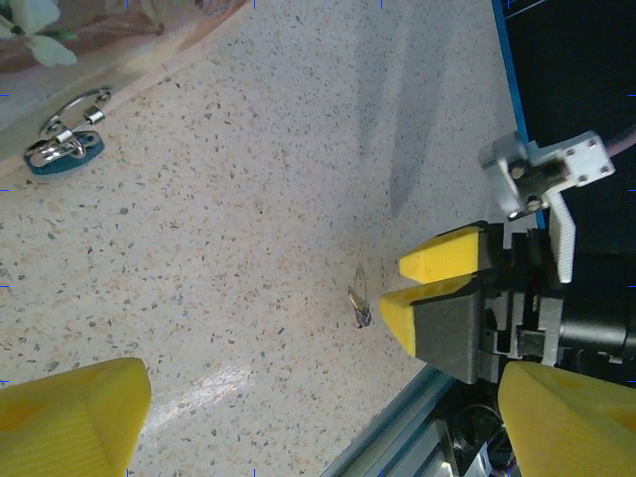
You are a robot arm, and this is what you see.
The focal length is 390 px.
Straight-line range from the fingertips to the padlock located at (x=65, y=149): 0.10 m.
